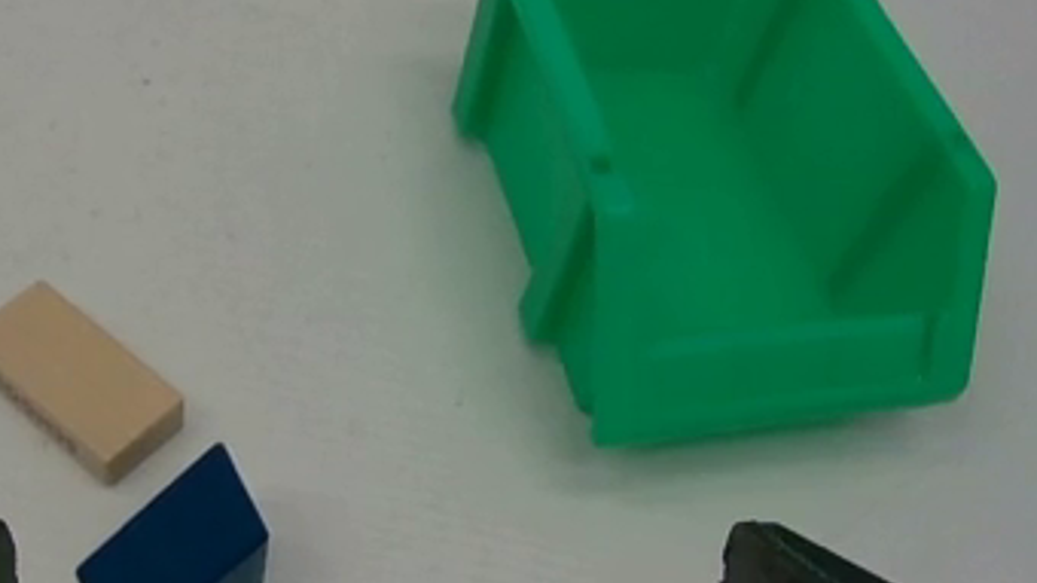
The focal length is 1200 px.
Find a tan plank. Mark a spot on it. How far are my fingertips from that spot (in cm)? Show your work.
Where the fingertips would meet: at (379, 527), depth: about 14.9 cm
Tan plank: at (74, 380), depth: about 32.8 cm
Forward = object depth - fingertip depth = 32.8 - 14.9 = 17.9 cm
Right of the fingertips: about -8.5 cm
Down from the fingertips: about -1.9 cm
Total distance = sqrt(forward^2 + right^2 + down^2) = sqrt(17.9^2 + (-8.5)^2 + (-1.9)^2) = 19.9 cm
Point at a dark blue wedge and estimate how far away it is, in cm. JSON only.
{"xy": [175, 560], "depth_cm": 29.5}
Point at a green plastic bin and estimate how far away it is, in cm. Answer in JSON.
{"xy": [733, 212], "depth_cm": 42.2}
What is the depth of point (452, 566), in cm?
32.9
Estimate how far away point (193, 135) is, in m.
0.401
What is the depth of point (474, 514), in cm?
33.9
